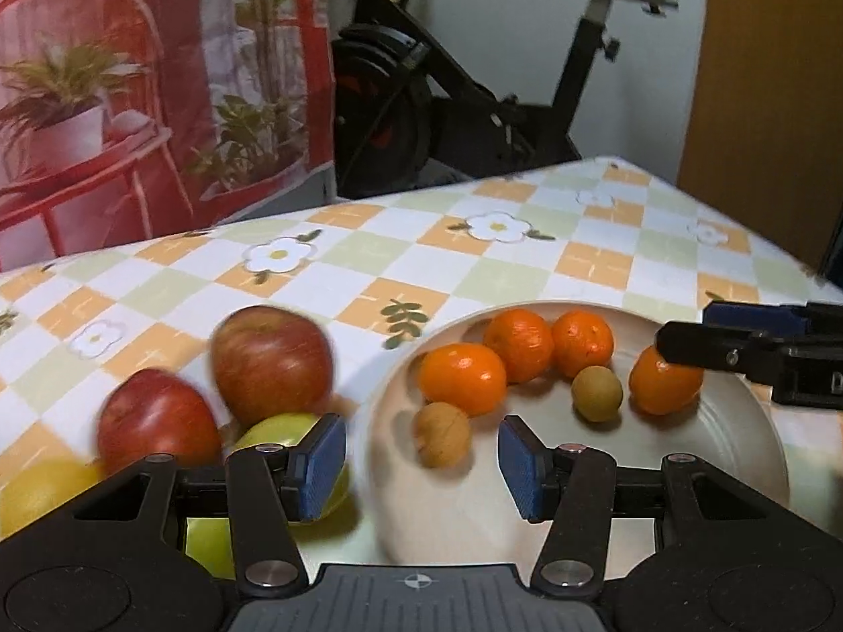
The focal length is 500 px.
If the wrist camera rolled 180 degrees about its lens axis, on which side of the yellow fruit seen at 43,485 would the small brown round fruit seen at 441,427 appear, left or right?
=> left
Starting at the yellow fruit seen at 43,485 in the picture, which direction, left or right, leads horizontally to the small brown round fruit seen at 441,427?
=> right
